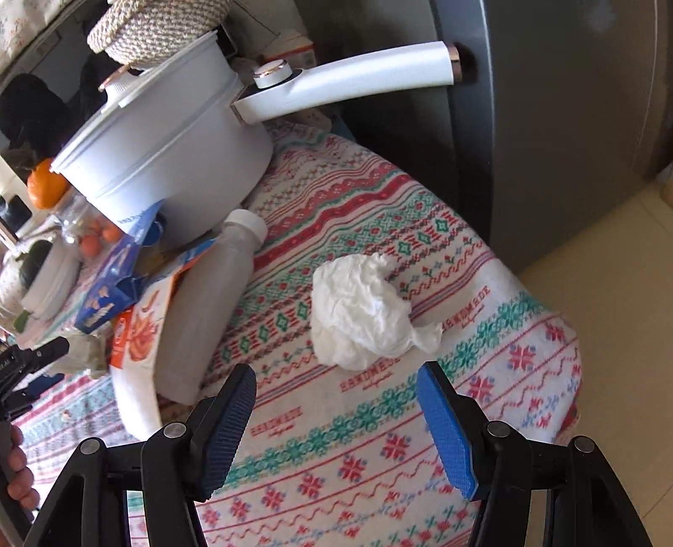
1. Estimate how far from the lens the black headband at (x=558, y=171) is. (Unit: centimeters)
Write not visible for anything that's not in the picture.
not visible
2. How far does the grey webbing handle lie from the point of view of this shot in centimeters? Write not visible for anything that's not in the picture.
not visible
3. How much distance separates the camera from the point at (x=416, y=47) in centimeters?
20 centimeters
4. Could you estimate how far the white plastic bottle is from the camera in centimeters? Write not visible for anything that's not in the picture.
22 centimeters
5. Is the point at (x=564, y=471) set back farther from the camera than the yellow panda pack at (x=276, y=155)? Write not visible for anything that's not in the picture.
not visible
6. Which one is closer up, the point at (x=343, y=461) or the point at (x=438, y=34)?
The point at (x=343, y=461)
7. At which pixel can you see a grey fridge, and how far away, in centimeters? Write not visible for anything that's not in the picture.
(x=568, y=126), 25 centimeters
